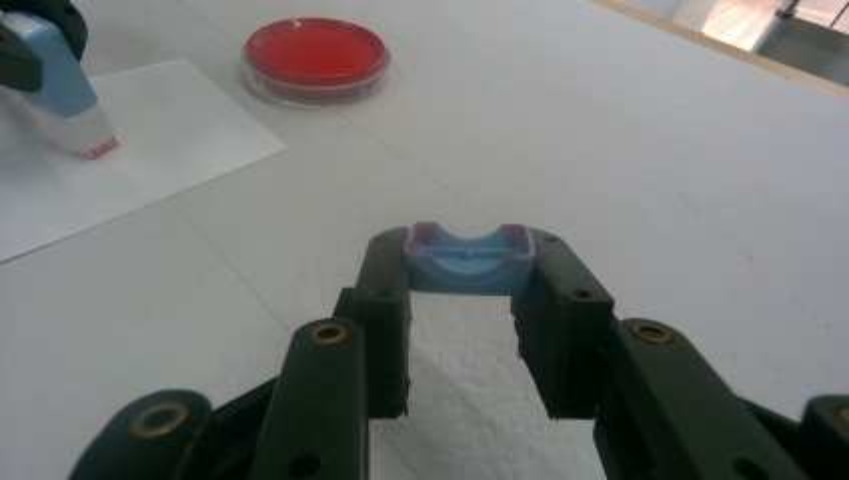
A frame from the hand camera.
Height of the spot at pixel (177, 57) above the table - 0.0 cm
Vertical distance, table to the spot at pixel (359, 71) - 1.5 cm
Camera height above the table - 12.6 cm
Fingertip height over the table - 4.0 cm
